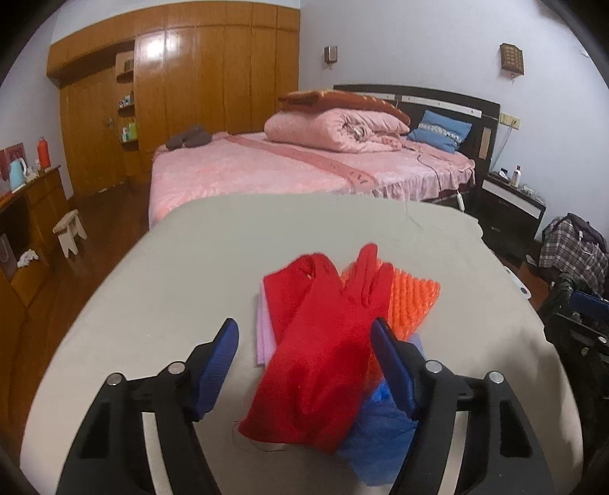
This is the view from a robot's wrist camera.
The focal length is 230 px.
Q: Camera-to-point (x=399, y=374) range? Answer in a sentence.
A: Relative to the camera, point (x=399, y=374) sits at a depth of 0.075 m.
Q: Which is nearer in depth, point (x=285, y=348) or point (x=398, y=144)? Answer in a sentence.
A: Of point (x=285, y=348) and point (x=398, y=144), the one in front from the camera's view is point (x=285, y=348).
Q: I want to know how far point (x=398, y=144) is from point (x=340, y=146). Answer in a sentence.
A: Point (x=398, y=144) and point (x=340, y=146) sit about 0.539 m from each other.
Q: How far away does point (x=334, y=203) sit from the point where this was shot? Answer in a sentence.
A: In camera coordinates, point (x=334, y=203) has a depth of 0.373 m.
